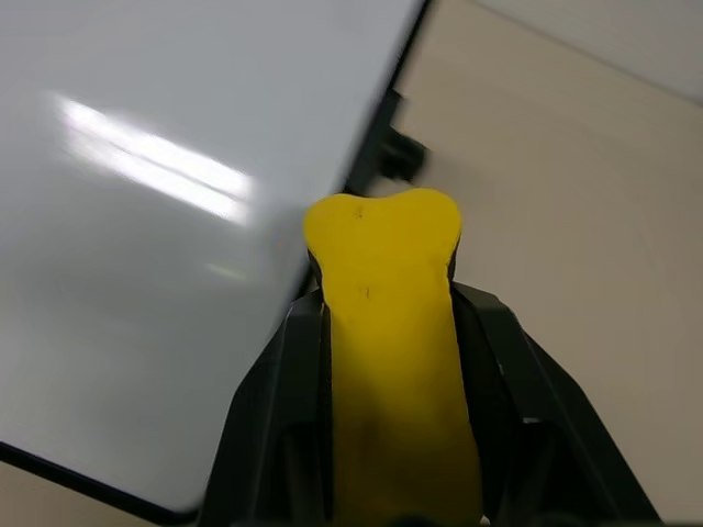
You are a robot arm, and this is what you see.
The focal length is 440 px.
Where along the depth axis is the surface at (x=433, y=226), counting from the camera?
10.1 cm
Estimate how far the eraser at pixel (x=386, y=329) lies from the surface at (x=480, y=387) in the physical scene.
2.1 cm
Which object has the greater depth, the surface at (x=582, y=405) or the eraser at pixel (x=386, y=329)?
the eraser at pixel (x=386, y=329)
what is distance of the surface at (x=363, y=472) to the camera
7.3 cm
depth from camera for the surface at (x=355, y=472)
7.3 cm
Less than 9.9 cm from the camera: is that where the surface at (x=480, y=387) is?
yes
